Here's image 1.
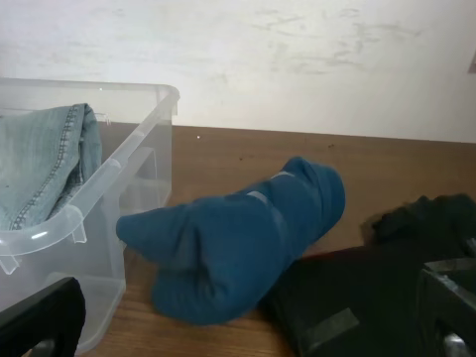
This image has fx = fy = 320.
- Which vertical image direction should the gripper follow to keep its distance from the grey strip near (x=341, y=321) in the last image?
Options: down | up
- up
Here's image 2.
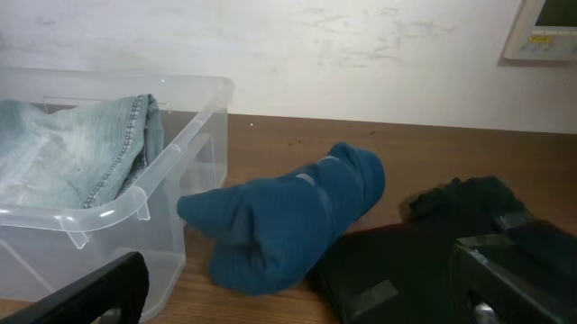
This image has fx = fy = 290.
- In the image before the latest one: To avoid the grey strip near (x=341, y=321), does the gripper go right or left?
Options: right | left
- left
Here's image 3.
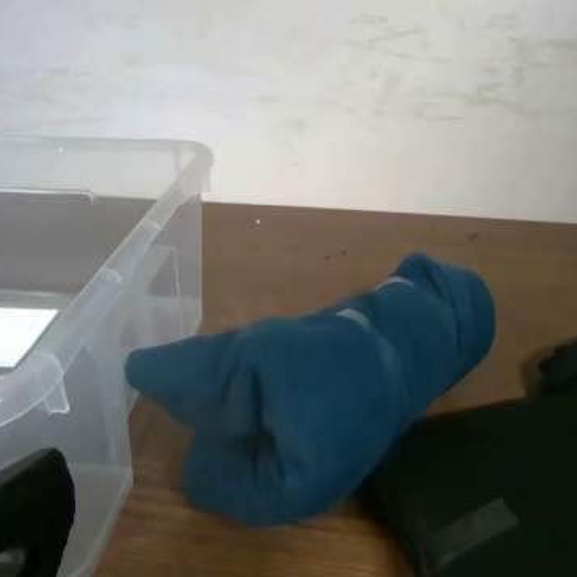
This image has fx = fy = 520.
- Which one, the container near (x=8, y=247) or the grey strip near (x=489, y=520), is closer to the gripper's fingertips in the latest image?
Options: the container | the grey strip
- the grey strip
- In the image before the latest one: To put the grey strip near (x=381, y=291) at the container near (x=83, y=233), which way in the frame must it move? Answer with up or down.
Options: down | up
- up
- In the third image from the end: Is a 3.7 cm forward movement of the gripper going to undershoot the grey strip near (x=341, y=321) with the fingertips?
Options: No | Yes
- Yes
